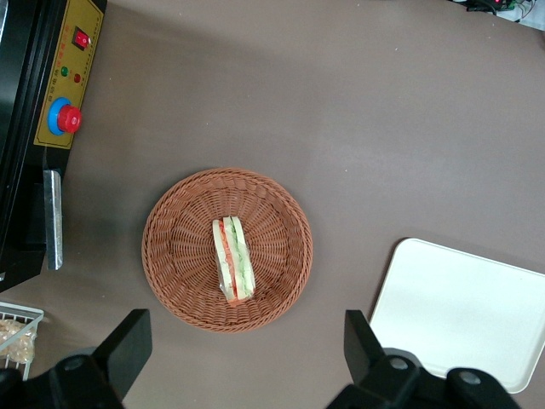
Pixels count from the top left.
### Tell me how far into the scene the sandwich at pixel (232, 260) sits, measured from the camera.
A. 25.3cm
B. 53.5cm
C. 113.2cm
B. 53.5cm

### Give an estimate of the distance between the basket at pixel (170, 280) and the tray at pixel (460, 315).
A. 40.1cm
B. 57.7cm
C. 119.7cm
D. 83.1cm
B. 57.7cm

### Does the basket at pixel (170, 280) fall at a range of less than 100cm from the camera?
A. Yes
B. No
A. Yes

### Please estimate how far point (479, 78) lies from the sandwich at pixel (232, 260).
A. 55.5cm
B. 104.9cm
A. 55.5cm

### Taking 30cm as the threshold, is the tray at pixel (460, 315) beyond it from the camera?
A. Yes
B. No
A. Yes

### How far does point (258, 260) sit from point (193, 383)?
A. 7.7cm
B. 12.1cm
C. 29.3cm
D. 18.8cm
C. 29.3cm

